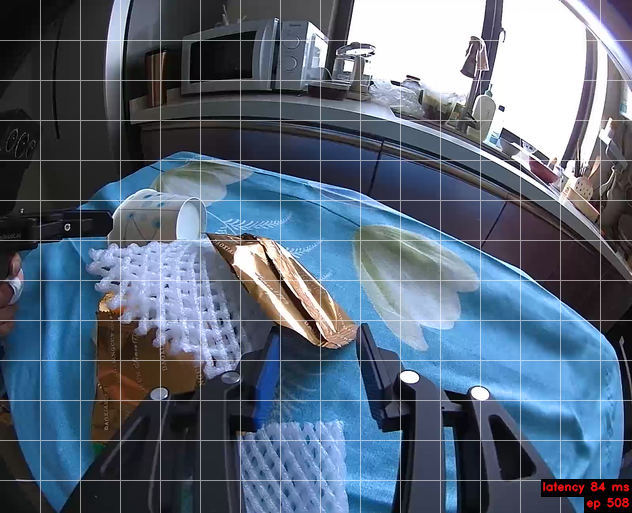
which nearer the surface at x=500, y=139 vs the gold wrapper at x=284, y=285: The gold wrapper at x=284, y=285
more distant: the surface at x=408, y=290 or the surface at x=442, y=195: The surface at x=442, y=195
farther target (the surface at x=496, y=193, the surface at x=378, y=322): The surface at x=496, y=193
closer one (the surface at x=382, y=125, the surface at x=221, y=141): The surface at x=382, y=125
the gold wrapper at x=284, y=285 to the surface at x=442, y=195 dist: 0.506 meters
